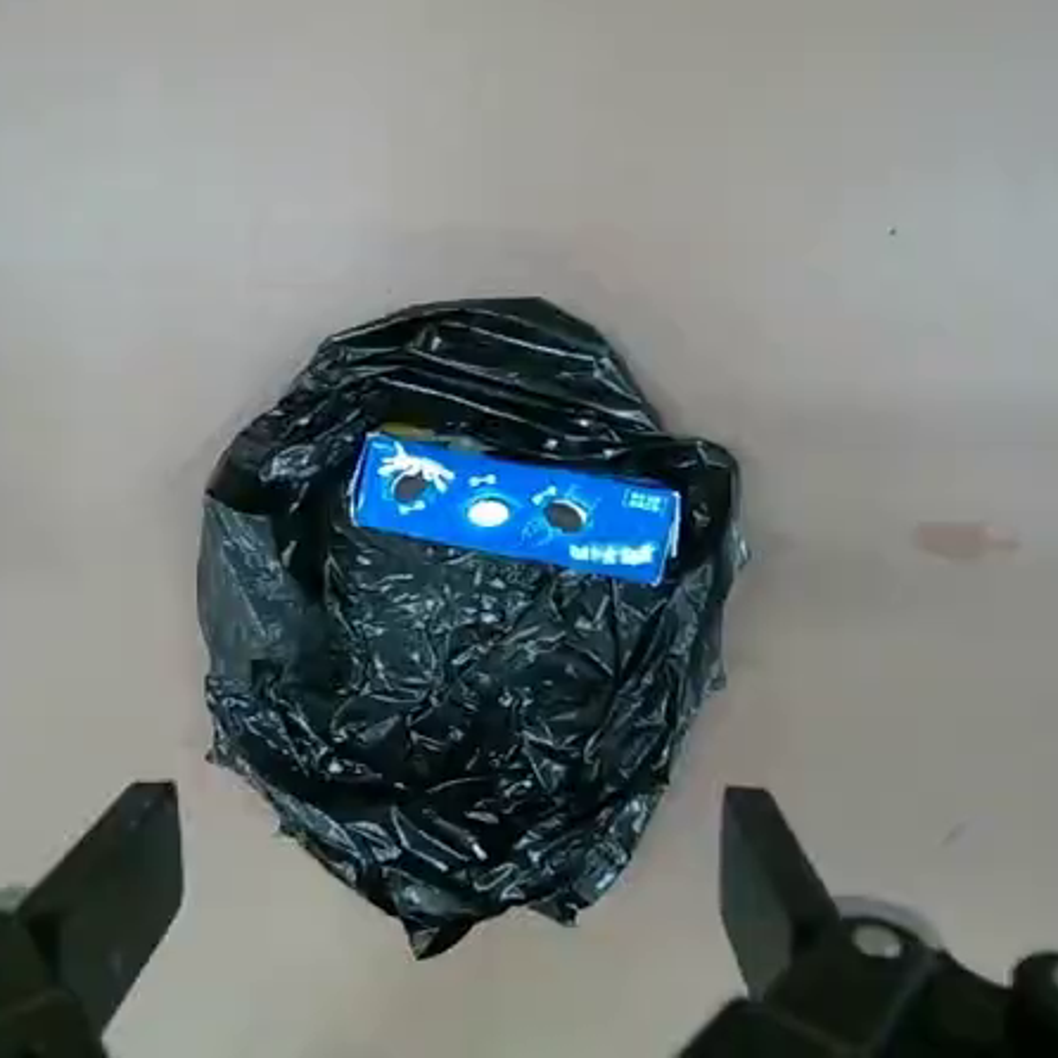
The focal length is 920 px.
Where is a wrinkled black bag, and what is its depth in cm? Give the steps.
Pixel: (456, 719)
Endpoints: (261, 415), (663, 788)
Size in pixels = √((663 − 261)² + (788 − 415)²) = 548 px
Physical size ≈ 32.1 cm
Depth = focal length × physical size ÷ size in pixels = 920 × 32.1 ÷ 548 = 53.9 cm
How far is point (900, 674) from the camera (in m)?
0.59
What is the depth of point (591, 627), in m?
0.57
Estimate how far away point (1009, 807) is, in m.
0.61
